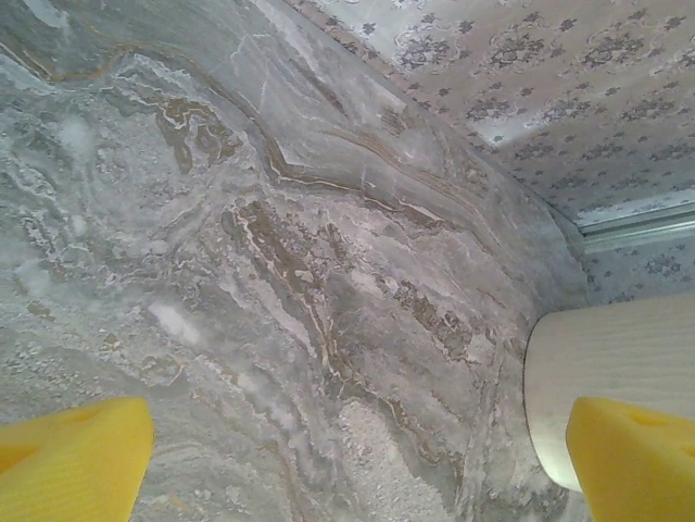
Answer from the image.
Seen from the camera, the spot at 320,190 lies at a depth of 33.1cm.
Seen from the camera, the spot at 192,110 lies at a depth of 26.8cm.
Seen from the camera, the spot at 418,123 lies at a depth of 44.2cm.
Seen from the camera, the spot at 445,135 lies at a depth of 47.7cm.
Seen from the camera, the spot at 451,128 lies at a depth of 48.6cm.
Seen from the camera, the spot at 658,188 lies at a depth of 63.3cm.
